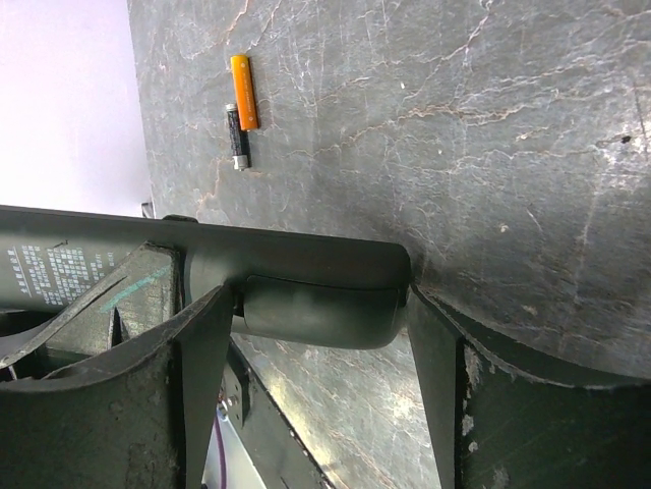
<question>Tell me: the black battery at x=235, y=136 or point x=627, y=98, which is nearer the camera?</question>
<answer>point x=627, y=98</answer>
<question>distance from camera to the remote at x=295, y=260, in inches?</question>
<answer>6</answer>
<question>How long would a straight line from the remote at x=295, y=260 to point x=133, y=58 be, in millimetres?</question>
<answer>521</answer>
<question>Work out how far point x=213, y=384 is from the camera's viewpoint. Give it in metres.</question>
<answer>0.12</answer>
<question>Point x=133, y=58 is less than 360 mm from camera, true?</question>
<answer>no</answer>
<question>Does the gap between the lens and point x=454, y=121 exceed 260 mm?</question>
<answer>no</answer>
